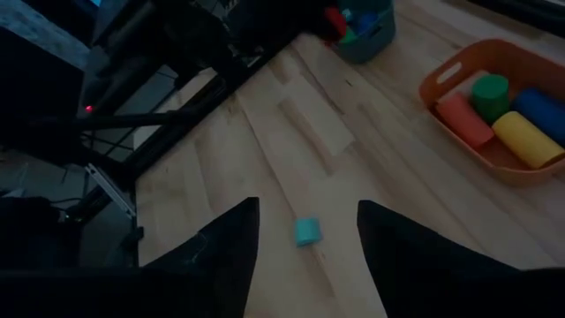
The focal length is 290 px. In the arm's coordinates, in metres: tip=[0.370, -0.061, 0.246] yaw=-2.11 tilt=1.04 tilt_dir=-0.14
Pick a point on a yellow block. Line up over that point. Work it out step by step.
Yellow block: pixel (532, 146)
Spot straight below the gripper: (434, 291)
Gap right in the picture ≈ 0.120 m
Gap up in the picture ≈ 0.116 m
Picture right, in the arm's axes = (cos(yaw), sin(yaw)) = (cos(-2.11), sin(-2.11)) = (-0.513, -0.858)
Picture up, in the arm's axes = (-sin(yaw), cos(yaw)) = (0.858, -0.513)
Move = gap right × picture right + gap up × picture up = 0.120 × (-0.513, -0.858) + 0.116 × (0.858, -0.513) = (0.038, -0.162) m
Target = tip + move = (0.370, -0.061) + (0.038, -0.162) = (0.408, -0.223) m
Distance to move = √(0.038² + (-0.162)²) = 0.166 m
Lined up already (within 0.02 m)? 0.166 ≥ 0.02, so no
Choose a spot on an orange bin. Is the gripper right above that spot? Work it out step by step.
Orange bin: pixel (495, 56)
Spot straight below the gripper: (434, 291)
Gap right in the picture ≈ 0.127 m
Gap up in the picture ≈ 0.226 m
Picture right, in the arm's axes = (cos(yaw), sin(yaw)) = (cos(-2.11), sin(-2.11)) = (-0.513, -0.858)
Picture up, in the arm's axes = (-sin(yaw), cos(yaw)) = (0.858, -0.513)
Move = gap right × picture right + gap up × picture up = 0.127 × (-0.513, -0.858) + 0.226 × (0.858, -0.513) = (0.129, -0.225) m
Target = tip + move = (0.370, -0.061) + (0.129, -0.225) = (0.499, -0.286) m
Distance to move = √(0.129² + (-0.225)²) = 0.259 m
Lined up (within 0.02 m)? 0.259 ≥ 0.02, so no
